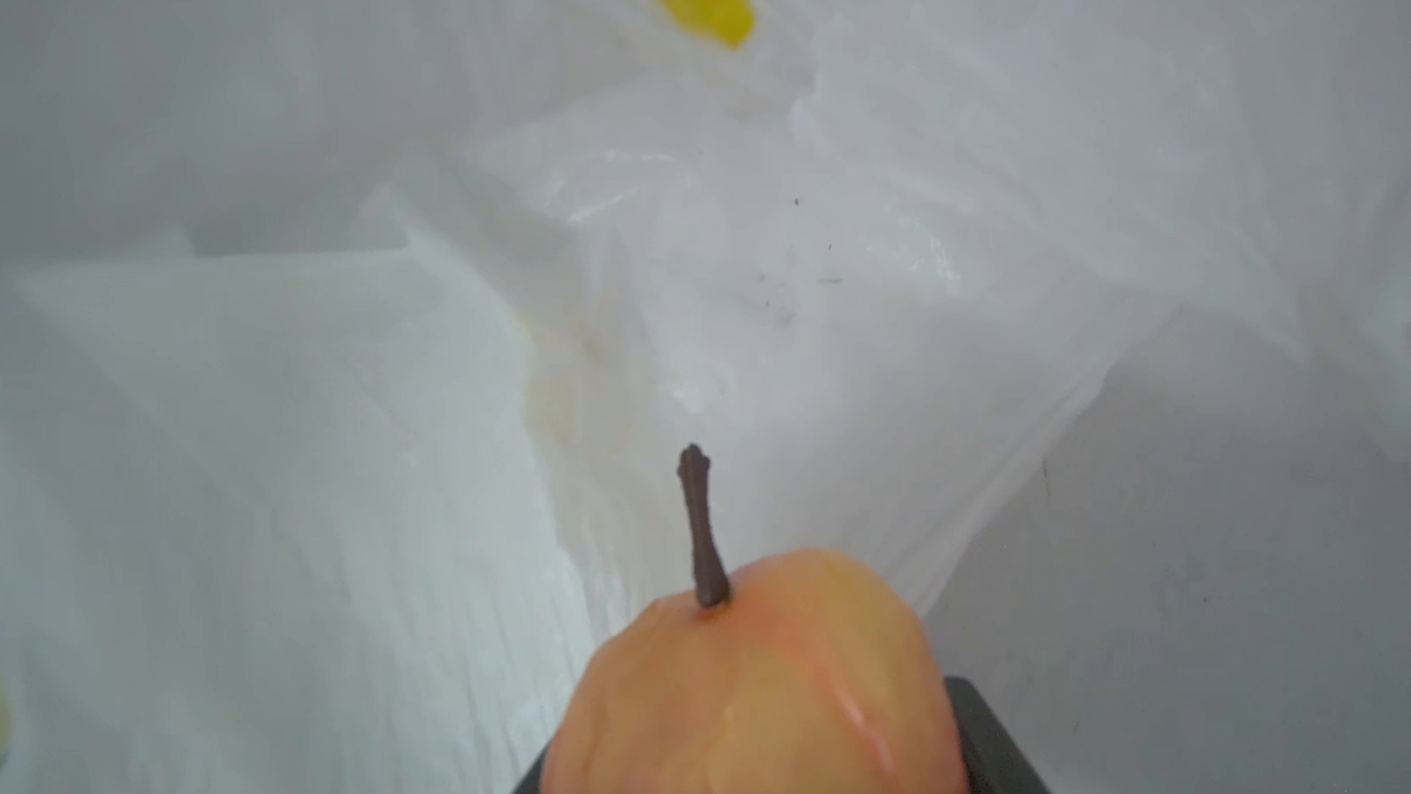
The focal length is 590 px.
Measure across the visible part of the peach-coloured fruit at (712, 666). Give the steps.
Real span: about 4.3 cm
Edge pixels: (588, 666), (937, 666)
Apparent span = 937 - 588 = 349 px
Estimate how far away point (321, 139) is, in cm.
19.3
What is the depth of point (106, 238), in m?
0.19
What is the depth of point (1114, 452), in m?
0.14
